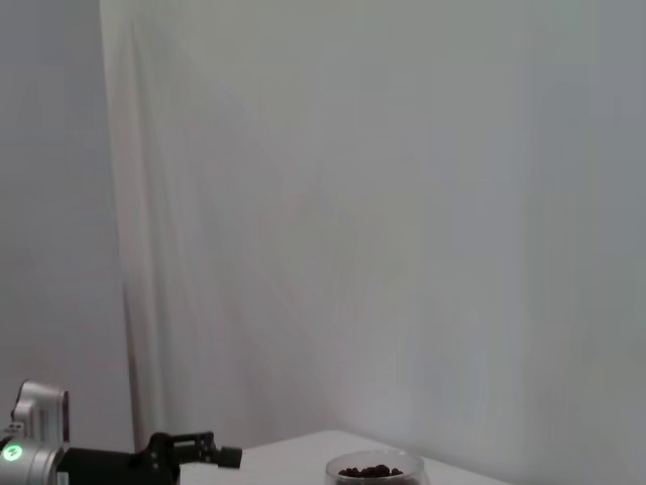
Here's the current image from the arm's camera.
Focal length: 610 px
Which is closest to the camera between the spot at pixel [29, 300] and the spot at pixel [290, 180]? The spot at pixel [290, 180].
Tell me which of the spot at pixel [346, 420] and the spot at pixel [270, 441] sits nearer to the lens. The spot at pixel [346, 420].
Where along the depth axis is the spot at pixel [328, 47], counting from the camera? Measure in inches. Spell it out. Thirty-five inches.
